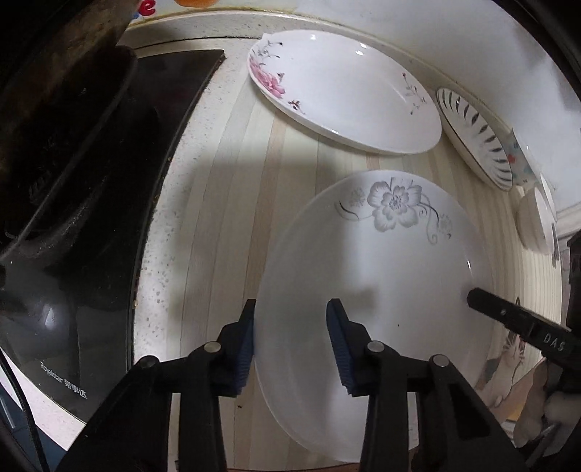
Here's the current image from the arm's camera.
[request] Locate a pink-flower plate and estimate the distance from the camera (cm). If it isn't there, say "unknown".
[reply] (345, 90), 19.8 cm
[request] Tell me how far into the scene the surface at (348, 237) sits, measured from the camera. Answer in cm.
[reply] 14.3 cm
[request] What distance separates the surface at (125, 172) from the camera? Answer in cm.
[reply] 13.3 cm
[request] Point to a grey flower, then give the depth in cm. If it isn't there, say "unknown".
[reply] (395, 203), 14.9 cm
